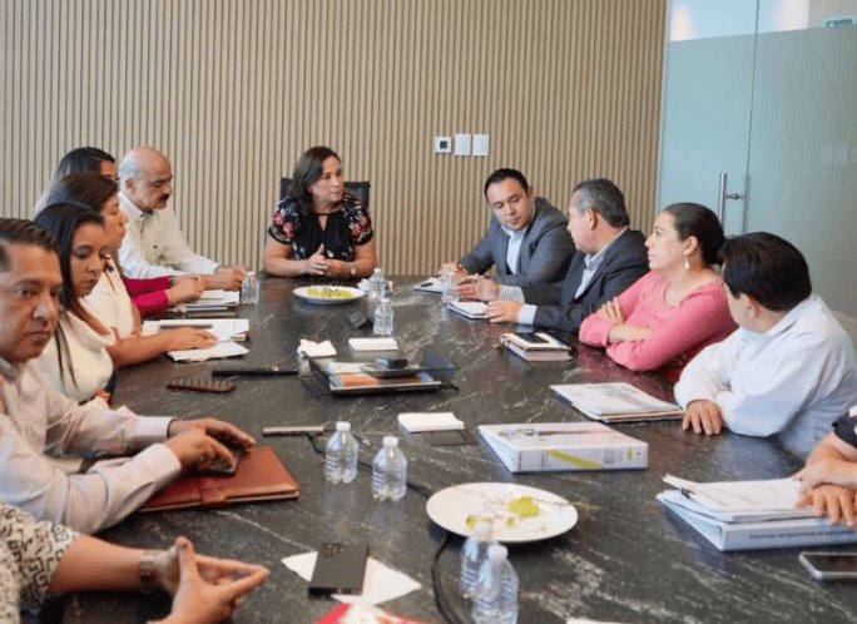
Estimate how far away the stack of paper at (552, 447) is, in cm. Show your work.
Edges: (491, 449), (647, 444)
Actual size parallel to the image plane ≈ 31.9 cm
Size in the image = √((647 - 491)² + (449 - 444)²) = 156 px
Focal length ≈ 990 px
Distance from the camera = focal length × actual size / size in the image = 990 × 31.9 / 156 = 202.4 cm
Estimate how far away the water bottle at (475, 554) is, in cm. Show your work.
Edges: (490, 521), (461, 594)
Actual size parallel to the image plane ≈ 11.7 cm
Size in the image = √((490 - 461)² + (594 - 521)²) = 79 px
Distance from the camera = focal length × actual size / size in the image = 990 × 11.7 / 79 = 146.6 cm
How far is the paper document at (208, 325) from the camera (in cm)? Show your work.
Edges: (144, 331), (249, 329)
Actual size parallel to the image plane ≈ 36.4 cm
Size in the image = √((249 - 144)² + (331 - 329)²) = 105 px
Distance from the camera = focal length × actual size / size in the image = 990 × 36.4 / 105 = 343.2 cm
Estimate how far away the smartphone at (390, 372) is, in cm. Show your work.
Edges: (360, 368), (421, 372)
Actual size parallel to the image plane ≈ 16.1 cm
Size in the image = √((421 - 360)² + (372 - 368)²) = 61 px
Distance from the camera = focal length × actual size / size in the image = 990 × 16.1 / 61 = 261.3 cm
